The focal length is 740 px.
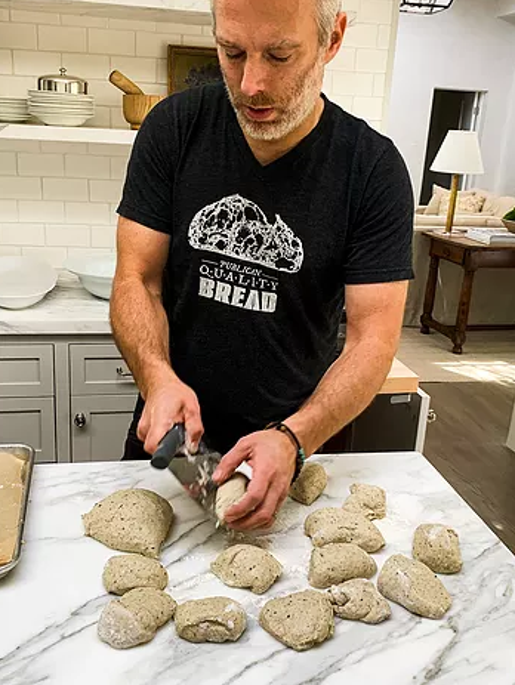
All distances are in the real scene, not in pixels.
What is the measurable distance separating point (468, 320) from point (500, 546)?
15.6 feet

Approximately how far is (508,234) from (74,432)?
3879 millimetres

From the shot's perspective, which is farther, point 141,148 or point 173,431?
point 141,148

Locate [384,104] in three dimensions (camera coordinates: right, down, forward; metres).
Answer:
(0.51, -0.97, 3.03)

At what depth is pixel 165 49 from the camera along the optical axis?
2.85m

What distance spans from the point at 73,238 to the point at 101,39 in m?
0.76

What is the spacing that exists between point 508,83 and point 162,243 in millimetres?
8619

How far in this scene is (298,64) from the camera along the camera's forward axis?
1217 mm

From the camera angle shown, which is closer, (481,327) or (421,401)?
(421,401)

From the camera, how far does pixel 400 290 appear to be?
4.55 feet

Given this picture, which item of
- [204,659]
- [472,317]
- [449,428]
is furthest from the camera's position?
[472,317]

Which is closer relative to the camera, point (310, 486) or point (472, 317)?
point (310, 486)

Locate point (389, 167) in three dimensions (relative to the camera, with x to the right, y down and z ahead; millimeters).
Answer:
(250, -331, 1415)

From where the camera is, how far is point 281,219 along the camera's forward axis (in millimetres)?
1411

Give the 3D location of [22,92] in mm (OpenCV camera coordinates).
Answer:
(-880, -938, 2778)

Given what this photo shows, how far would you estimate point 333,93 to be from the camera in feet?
9.69

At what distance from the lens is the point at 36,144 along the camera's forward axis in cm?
282

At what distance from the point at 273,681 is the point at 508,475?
9.51 ft

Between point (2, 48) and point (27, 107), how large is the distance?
31 centimetres

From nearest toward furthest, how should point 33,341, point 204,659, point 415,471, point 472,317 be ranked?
point 204,659, point 415,471, point 33,341, point 472,317

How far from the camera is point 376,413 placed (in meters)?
2.43

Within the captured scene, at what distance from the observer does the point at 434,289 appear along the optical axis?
18.8ft

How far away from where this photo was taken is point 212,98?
58.7 inches
